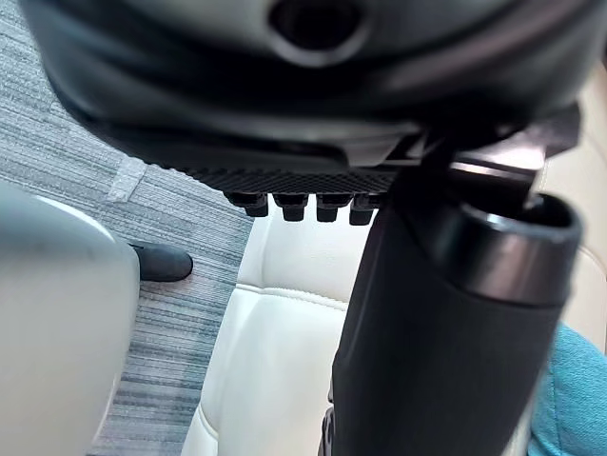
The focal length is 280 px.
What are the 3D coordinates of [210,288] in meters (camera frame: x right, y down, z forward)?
(-0.184, 0.121, 0.565)

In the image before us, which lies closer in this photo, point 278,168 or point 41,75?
point 278,168

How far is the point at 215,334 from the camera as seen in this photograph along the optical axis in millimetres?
559

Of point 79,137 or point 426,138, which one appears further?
point 79,137

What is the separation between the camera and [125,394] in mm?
493

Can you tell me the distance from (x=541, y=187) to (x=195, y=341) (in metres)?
0.596

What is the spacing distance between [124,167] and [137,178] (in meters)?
0.029

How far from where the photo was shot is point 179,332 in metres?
0.536

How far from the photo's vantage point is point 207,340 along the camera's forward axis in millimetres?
552

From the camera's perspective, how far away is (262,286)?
1.148 ft

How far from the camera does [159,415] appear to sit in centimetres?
50.9

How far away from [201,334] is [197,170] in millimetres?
558

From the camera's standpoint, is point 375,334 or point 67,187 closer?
point 375,334

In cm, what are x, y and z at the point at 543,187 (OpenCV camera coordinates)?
(28.1, -4.8, 32.2)

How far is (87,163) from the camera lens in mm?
518

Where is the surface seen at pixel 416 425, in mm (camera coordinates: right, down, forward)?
(22, 39, 53)

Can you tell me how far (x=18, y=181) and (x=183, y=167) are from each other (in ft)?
1.975

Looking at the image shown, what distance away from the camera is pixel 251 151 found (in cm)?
5.5

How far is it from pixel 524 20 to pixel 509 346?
4.8 cm

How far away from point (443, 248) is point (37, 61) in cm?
74.0

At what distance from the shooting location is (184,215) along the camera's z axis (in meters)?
0.565
